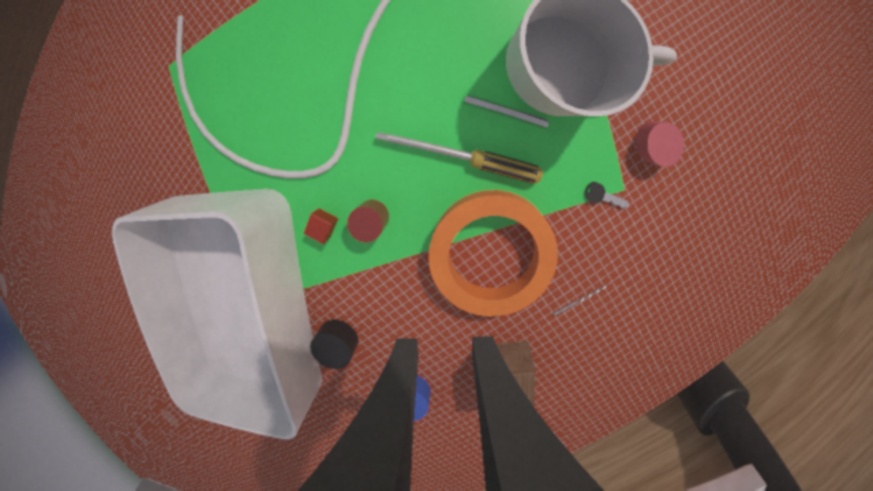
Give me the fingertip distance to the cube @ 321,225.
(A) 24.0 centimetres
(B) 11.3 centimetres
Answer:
A
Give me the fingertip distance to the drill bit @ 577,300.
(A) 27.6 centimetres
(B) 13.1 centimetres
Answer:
A
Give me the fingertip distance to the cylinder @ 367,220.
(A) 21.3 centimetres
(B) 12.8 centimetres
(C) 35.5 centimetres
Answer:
A
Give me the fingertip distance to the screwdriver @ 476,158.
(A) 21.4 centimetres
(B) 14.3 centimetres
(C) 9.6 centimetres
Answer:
A
